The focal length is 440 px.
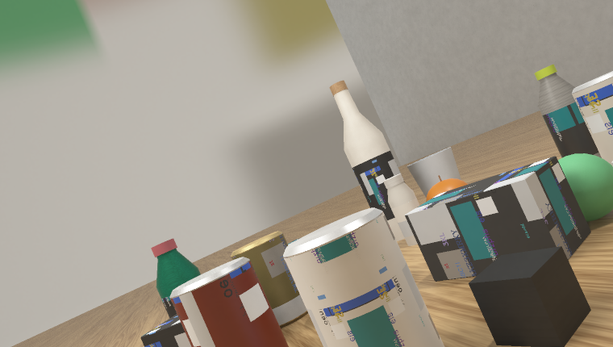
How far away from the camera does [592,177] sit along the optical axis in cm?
39.2

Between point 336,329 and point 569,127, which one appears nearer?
point 336,329

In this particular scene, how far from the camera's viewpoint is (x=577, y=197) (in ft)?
1.303

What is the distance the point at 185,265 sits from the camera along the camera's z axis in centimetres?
55.7

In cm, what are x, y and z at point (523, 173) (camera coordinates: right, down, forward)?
(18.8, 0.0, 37.6)

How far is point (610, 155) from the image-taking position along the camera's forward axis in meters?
0.490

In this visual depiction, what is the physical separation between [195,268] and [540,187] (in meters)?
0.410

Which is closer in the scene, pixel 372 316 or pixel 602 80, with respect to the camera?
pixel 372 316

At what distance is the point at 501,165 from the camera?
113.8 cm

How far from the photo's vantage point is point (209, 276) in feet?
1.163

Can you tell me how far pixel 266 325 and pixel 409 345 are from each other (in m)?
0.144

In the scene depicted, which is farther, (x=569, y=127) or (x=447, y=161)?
(x=447, y=161)

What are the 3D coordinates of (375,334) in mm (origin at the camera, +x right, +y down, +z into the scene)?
(41, 95, 257)

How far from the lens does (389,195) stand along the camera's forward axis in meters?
0.681

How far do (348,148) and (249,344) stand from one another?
1.578 feet

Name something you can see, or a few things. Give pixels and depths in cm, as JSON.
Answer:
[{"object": "block", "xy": [531, 298], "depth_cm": 24.5}, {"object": "ball", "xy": [592, 184], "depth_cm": 39.1}, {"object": "bottle", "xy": [402, 204], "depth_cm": 66.8}]

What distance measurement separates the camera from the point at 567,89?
2.170ft

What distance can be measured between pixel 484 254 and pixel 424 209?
0.229 feet
